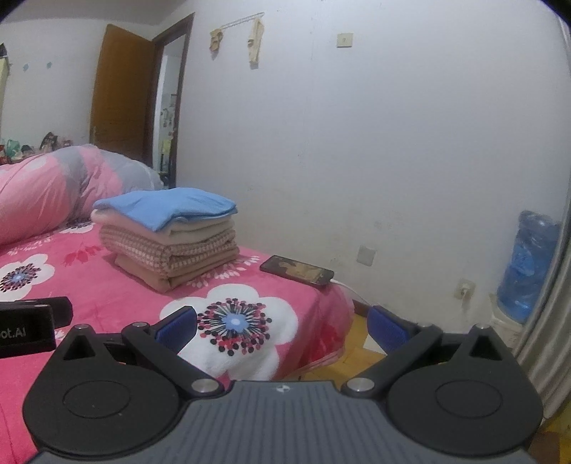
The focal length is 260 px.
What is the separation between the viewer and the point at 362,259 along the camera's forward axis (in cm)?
126.8

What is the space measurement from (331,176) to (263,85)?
0.702 meters

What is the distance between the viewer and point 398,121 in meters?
1.002

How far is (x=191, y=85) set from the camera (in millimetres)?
1734

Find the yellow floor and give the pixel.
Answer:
[357,342]

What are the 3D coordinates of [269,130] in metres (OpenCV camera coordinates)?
(-0.079, -0.650, 1.412)

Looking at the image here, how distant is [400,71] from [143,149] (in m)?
2.522

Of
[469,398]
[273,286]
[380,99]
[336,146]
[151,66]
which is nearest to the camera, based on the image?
[469,398]

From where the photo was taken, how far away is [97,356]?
61 mm

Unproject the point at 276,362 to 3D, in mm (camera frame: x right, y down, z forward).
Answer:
(-12, 192, 409)

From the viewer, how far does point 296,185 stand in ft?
4.592

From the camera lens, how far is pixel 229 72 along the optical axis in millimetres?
1485

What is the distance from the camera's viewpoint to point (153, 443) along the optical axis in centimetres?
3.6

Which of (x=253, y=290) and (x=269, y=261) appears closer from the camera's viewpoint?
(x=253, y=290)

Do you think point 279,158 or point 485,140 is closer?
point 485,140

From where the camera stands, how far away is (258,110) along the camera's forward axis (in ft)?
4.669

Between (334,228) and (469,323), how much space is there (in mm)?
831

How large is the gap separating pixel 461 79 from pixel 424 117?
26.4cm
